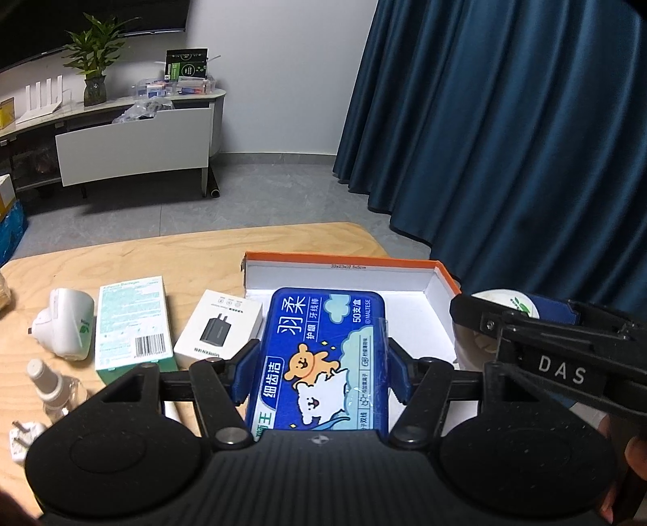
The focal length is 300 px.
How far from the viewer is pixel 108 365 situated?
18.1 centimetres

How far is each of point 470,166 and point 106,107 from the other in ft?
4.43

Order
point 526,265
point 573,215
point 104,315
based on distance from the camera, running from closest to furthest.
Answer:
point 104,315 < point 573,215 < point 526,265

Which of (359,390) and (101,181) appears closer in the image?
(359,390)

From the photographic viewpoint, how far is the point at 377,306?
0.425 ft

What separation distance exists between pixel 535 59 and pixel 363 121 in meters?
0.92

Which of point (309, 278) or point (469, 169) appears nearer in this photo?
point (309, 278)

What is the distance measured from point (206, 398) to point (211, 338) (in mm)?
164

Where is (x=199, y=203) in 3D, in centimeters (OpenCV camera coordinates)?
(-52.4, -31.4, 116.6)

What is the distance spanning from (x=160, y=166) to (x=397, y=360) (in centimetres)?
112.8

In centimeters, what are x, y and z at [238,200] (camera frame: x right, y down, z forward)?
(-37.4, -34.0, 124.3)

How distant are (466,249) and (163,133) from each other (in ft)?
3.78

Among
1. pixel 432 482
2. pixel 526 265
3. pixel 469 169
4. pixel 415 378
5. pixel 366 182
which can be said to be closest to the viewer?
pixel 432 482

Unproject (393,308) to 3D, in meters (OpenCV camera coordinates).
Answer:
(0.072, 0.032, 0.319)

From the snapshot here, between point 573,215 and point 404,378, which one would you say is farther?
point 573,215

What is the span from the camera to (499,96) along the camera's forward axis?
0.74 meters

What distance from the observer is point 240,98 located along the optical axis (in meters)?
1.28

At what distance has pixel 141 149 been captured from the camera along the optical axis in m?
0.86

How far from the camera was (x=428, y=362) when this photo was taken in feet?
0.33

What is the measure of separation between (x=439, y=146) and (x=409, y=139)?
0.19 metres

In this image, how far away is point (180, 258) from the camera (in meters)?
0.33

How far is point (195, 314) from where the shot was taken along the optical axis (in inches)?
9.41

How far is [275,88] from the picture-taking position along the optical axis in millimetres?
1304
